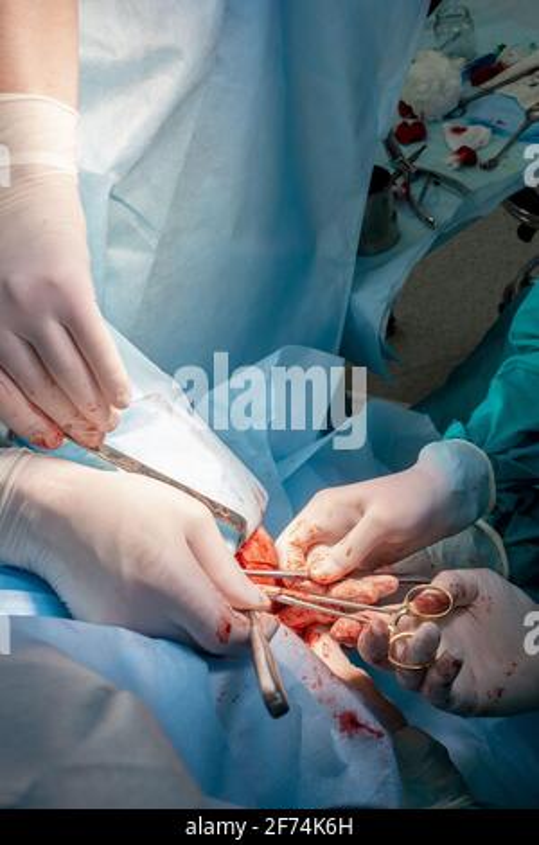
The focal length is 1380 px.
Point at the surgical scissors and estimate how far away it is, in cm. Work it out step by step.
Position in the image: (376, 608)
Edges: (265, 590), (446, 615)
Size in the image = sqrt((446 - 265)^2 + (615 - 590)^2) = 183 px
Physical size: about 11.6 cm
Distance = focal length * physical size / size in the image = 1380 * 11.6 / 183 = 87.5 cm
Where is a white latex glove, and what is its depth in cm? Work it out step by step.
Position in the image: (390, 513)
Edges: (281, 560), (491, 470)
Size in the image = sqrt((491 - 281)^2 + (560 - 470)^2) = 228 px
Physical size: about 15.5 cm
Distance = focal length * physical size / size in the image = 1380 * 15.5 / 228 = 93.8 cm
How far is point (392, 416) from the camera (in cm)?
104.7
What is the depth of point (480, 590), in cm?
90.6
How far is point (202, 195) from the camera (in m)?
0.96
